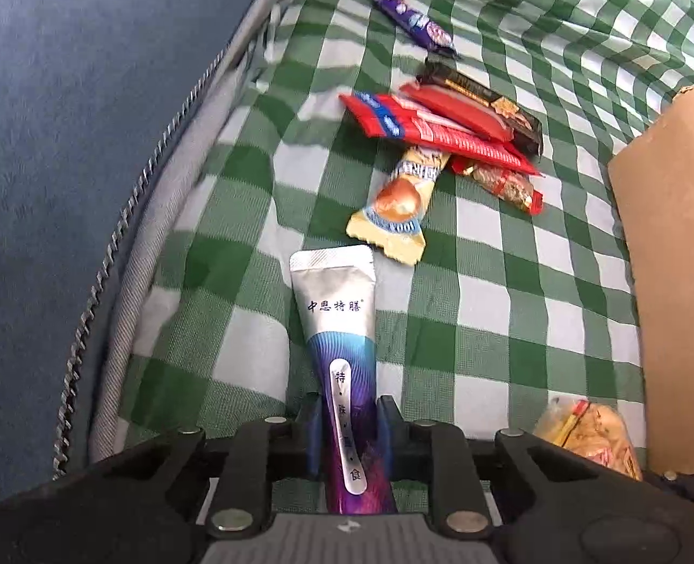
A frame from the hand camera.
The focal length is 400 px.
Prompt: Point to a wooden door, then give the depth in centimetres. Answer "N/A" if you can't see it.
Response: N/A

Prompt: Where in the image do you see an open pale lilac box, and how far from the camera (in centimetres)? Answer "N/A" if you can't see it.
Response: N/A

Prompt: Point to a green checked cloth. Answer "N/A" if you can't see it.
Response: (470, 292)

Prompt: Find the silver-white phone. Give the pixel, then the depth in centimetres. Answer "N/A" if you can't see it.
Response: N/A

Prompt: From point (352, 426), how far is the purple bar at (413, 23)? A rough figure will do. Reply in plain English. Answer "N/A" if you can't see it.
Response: approx 35 centimeters

